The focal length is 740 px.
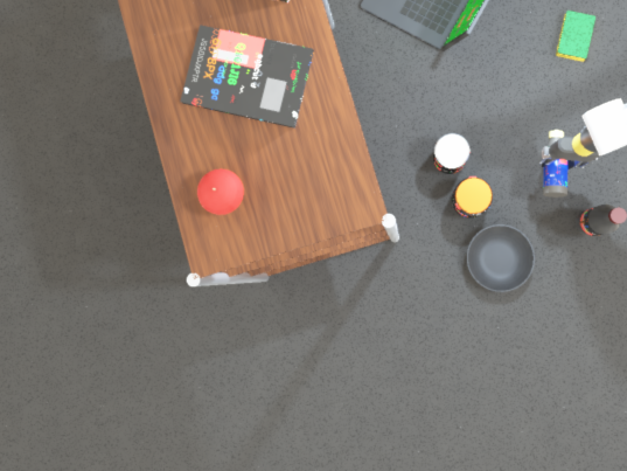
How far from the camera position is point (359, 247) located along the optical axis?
65.90 inches

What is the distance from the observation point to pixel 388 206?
1679 mm

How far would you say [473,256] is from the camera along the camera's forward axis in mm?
1634

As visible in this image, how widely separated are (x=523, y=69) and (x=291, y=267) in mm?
692

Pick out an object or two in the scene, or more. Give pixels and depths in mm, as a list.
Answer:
- can (451, 153): 1558 mm
- book (246, 76): 1139 mm
- bottle (555, 172): 1509 mm

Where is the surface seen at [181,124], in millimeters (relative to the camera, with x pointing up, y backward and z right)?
(173, -1160, -204)

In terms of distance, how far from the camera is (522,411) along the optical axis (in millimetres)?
1621

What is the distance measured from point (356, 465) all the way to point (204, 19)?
3.329 ft

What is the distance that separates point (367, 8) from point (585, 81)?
524 millimetres

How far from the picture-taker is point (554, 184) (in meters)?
1.506

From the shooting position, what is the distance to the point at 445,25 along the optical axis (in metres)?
1.670

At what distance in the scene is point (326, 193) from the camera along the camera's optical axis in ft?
3.696

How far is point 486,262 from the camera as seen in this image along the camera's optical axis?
164.2cm

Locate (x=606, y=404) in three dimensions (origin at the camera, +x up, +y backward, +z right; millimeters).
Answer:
(-366, -1599, 634)
